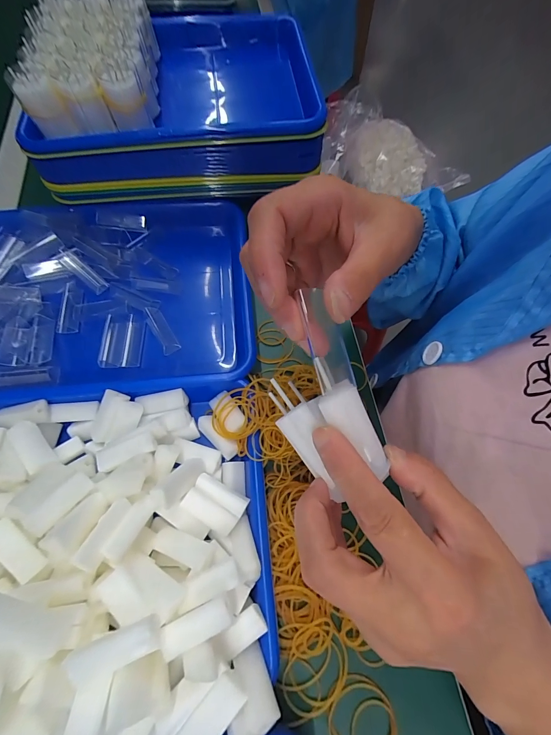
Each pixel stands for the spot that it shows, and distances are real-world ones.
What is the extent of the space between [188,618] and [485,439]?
0.221 metres

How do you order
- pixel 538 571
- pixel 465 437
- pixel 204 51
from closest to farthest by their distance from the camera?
1. pixel 538 571
2. pixel 465 437
3. pixel 204 51

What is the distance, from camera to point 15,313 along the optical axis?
33.8cm

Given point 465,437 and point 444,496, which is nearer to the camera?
point 444,496

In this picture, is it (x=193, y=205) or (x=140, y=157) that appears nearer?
(x=140, y=157)

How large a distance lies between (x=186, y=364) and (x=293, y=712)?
0.295m

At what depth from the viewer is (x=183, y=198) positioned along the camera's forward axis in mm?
400

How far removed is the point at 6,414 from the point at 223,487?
0.199 m

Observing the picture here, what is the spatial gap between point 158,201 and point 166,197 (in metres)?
0.010

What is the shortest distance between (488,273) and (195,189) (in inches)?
13.27

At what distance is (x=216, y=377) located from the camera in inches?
11.98

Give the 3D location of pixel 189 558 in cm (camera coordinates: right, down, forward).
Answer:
(-6.1, 13.6, 22.7)

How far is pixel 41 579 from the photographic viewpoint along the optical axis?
225 millimetres

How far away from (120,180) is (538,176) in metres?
0.404

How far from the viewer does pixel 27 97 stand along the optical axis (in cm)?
32.6

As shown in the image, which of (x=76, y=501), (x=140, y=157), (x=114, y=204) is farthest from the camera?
(x=114, y=204)

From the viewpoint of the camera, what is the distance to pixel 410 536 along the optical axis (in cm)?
12.3

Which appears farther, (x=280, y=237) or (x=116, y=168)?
(x=116, y=168)

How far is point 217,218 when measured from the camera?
413 mm

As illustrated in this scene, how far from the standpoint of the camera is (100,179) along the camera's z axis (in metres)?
0.370

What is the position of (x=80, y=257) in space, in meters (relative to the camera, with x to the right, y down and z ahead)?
(-0.219, -0.123, 0.367)

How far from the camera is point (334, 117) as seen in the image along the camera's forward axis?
4.437 feet

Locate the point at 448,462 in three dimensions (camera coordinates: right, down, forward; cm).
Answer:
(12.3, 6.7, 22.0)
